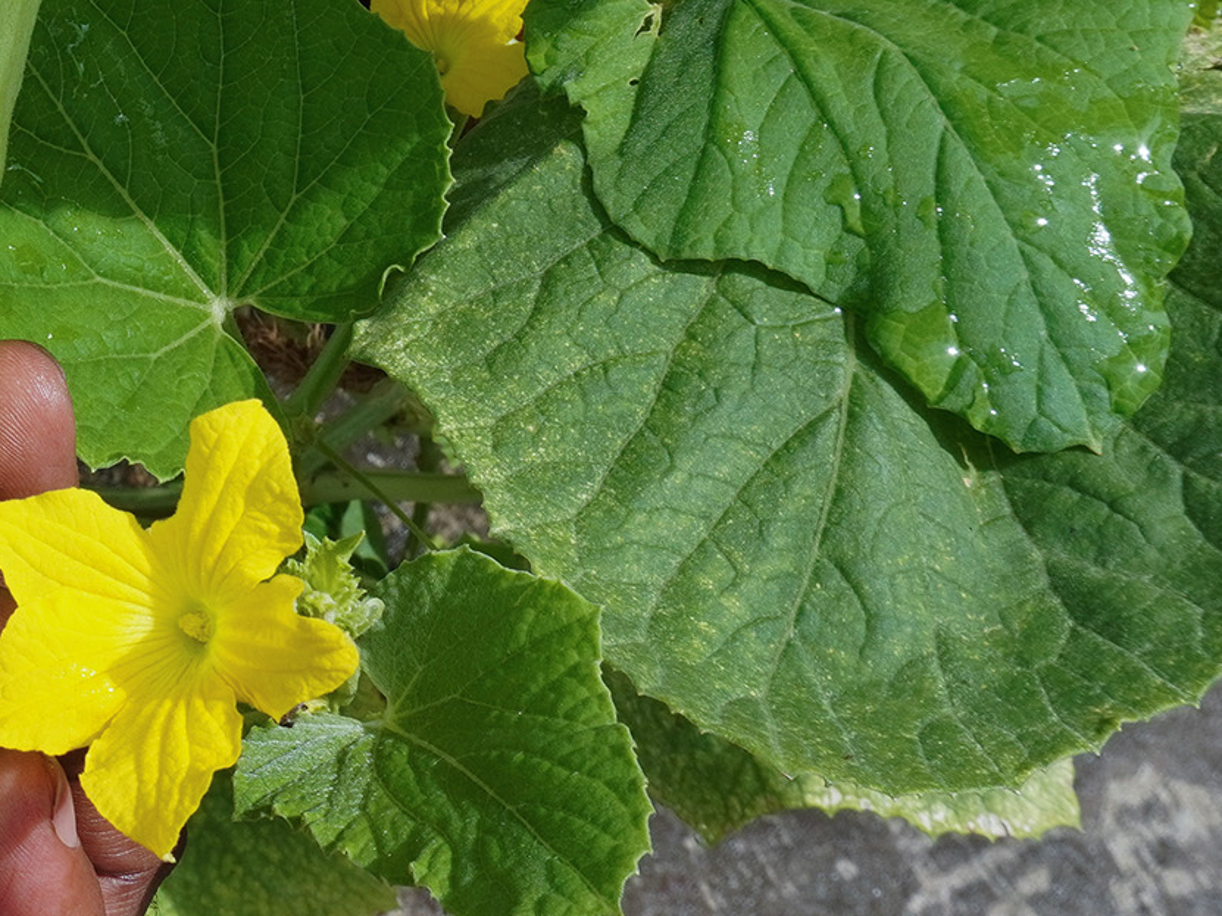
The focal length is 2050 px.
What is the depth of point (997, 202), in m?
0.42
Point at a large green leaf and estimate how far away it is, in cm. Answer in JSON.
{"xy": [903, 506], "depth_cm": 43.0}
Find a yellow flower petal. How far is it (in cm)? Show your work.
Position in the image: (233, 505)
Edges: (212, 603), (255, 402)
Span in the image = √((255 - 212)² + (603 - 402)²) = 206 px
Real span ≈ 3.7 cm
Distance = focal length × real span / span in the image = 2050 × 3.7 / 206 = 36.8 cm
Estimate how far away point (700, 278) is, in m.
0.44
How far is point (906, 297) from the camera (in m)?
0.42
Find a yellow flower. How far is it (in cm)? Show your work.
Position in the image: (156, 625)
Edges: (81, 781), (277, 428)
Span in the image = √((277 - 81)² + (781 - 428)²) = 404 px
Real span ≈ 7.2 cm
Distance = focal length × real span / span in the image = 2050 × 7.2 / 404 = 36.5 cm
